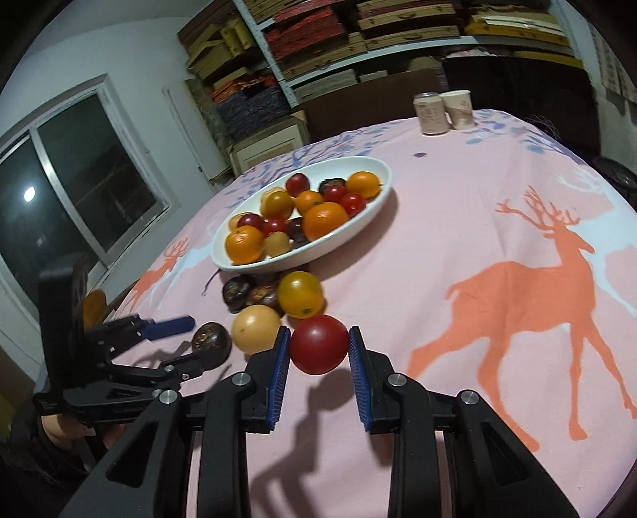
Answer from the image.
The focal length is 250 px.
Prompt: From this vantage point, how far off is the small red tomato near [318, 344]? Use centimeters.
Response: Roughly 11.0 centimeters from the viewpoint.

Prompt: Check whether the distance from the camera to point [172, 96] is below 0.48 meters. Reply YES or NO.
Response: NO

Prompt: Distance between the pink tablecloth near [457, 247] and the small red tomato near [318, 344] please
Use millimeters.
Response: It comes to 147 millimeters.

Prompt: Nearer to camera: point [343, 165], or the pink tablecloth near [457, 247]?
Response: The closer one is the pink tablecloth near [457, 247].

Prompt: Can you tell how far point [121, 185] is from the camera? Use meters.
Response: 1.058 meters, roughly.

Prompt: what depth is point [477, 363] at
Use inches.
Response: 4.4 inches from the camera.

